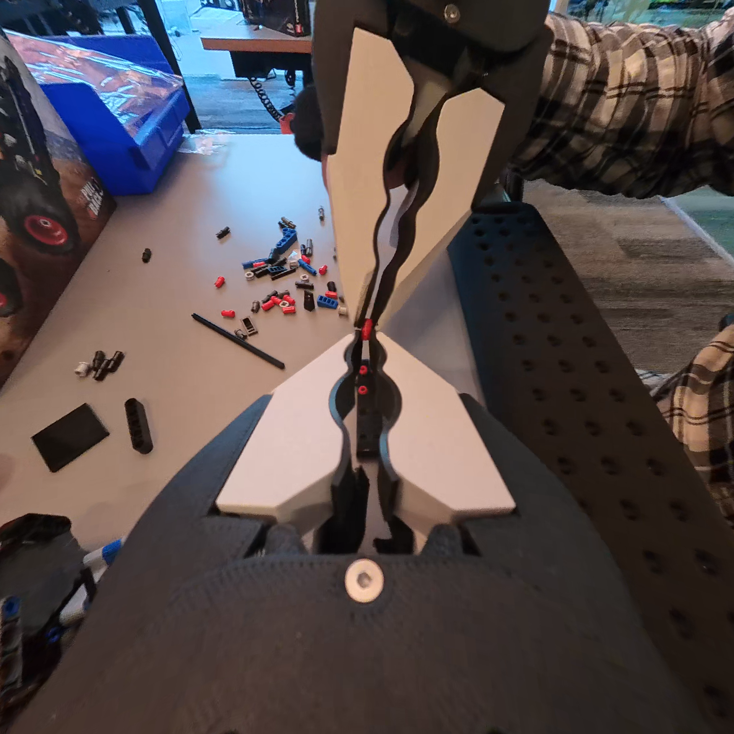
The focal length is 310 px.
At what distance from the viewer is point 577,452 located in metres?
0.169

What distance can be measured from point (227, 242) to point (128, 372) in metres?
0.161

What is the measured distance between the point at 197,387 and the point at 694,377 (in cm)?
36.0

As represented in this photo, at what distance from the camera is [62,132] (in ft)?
0.935

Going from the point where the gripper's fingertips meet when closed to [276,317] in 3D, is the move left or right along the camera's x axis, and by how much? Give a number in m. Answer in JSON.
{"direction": "left", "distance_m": 0.074}

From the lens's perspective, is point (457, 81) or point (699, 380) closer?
point (457, 81)

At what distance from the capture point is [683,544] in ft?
0.469

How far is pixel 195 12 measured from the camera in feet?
11.331

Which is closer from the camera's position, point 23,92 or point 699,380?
point 699,380

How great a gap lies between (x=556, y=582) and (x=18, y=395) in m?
0.313

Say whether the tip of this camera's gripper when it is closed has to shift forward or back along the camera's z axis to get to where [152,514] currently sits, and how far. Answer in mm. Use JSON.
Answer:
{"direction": "back", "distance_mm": 89}

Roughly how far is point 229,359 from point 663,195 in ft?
1.352

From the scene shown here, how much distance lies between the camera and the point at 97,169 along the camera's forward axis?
0.336 meters

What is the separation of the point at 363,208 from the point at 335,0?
2.55 inches

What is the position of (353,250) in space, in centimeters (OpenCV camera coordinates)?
(-0.5, -4.7, 12.4)

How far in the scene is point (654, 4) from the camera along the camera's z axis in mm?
3169

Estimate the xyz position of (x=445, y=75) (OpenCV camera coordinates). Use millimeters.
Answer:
(33, -122, 129)

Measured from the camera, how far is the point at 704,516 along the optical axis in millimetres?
150

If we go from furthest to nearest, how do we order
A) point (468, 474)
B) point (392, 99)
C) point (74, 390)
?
point (74, 390)
point (392, 99)
point (468, 474)

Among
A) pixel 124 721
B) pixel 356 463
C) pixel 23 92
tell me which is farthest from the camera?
pixel 23 92

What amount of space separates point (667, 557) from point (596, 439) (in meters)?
0.057

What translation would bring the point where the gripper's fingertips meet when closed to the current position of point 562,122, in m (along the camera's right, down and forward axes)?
(0.139, -0.160, 0.068)

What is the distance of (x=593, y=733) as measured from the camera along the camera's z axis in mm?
36

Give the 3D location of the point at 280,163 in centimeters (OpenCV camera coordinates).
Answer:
(-11.6, -27.4, 41.4)

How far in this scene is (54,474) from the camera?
180 millimetres

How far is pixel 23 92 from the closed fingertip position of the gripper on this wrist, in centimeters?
36.2

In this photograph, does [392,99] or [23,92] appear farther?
[23,92]
